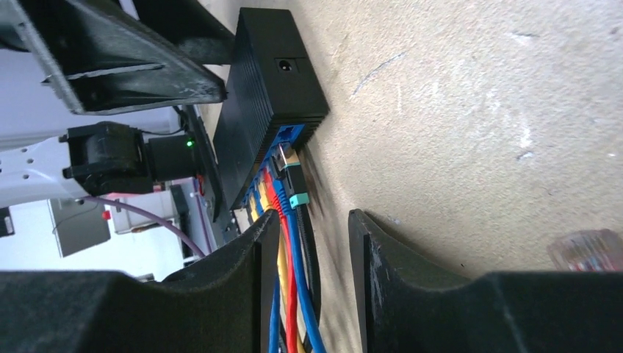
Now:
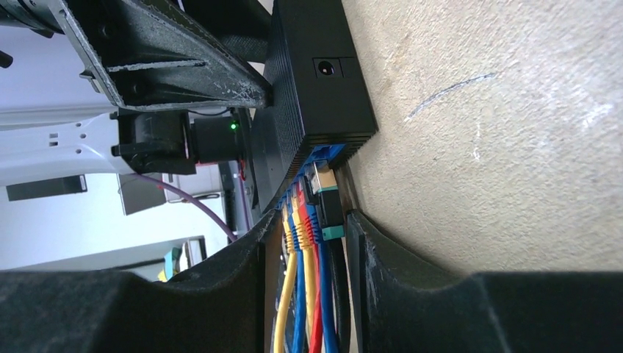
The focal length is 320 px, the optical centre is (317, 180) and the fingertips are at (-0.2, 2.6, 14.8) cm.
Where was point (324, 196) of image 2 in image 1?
[290, 170]
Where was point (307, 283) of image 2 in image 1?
[278, 256]
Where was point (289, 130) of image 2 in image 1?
[259, 118]
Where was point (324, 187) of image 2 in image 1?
[289, 163]
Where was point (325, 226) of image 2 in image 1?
[292, 195]
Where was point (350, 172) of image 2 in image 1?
[309, 153]
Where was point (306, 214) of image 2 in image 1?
[274, 192]
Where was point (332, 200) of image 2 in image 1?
[297, 173]
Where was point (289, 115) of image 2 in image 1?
[259, 106]
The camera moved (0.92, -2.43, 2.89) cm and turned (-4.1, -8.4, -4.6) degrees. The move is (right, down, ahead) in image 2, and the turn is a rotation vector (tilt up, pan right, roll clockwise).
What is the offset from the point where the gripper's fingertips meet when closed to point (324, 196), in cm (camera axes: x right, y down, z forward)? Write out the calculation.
Same point in image 1: (290, 170)
Lens distortion: small
Corrected for the turn = (290, 170) rotated by (4.1, 8.4, 4.6) degrees = (339, 147)
Disparity in y = 147 - 196 = -49 px
Pixels from centre = 147 - 180 = -33 px
Depth = (focal length × move down - pixels from centre × move ahead) / disparity = (320 × (-2.43) - (-33) × 2.89) / (-49) = (-777.6 - (-95.37)) / (-49) = -682.23 / (-49) = 13.9 cm
Right of the camera = (x - centre x) × depth / focal length = (324 - 317) × 13.9 / 320 = 0.3 cm
Down from the camera = (y - centre y) × depth / focal length = (196 - 180) × 13.9 / 320 = 0.7 cm
Offset = (right, down, depth) - fingertips = (0.3, 0.7, 13.9) - (-0.2, 2.6, 14.8) = (0.5, -1.9, -0.9) cm
If I closed now, would that point be between the fingertips? no
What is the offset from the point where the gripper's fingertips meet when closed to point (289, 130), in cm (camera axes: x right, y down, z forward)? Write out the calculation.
Same point in image 1: (259, 118)
Lens distortion: small
Corrected for the turn = (259, 118) rotated by (4.1, 8.4, 4.6) degrees = (312, 92)
Disparity in y = 92 - 130 = -38 px
Pixels from centre = 92 - 180 = -88 px
Depth = (focal length × move down - pixels from centre × move ahead) / disparity = (320 × (-2.43) - (-88) × 2.89) / (-38) = (-777.6 - (-254.32)) / (-38) = -523.28 / (-38) = 13.8 cm
Right of the camera = (x - centre x) × depth / focal length = (289 - 317) × 13.8 / 320 = -1.2 cm
Down from the camera = (y - centre y) × depth / focal length = (130 - 180) × 13.8 / 320 = -2.2 cm
Offset = (right, down, depth) - fingertips = (-1.2, -2.2, 13.8) - (-0.2, 2.6, 14.8) = (-1.0, -4.8, -1.0) cm
If I closed now, would that point be between the fingertips? no
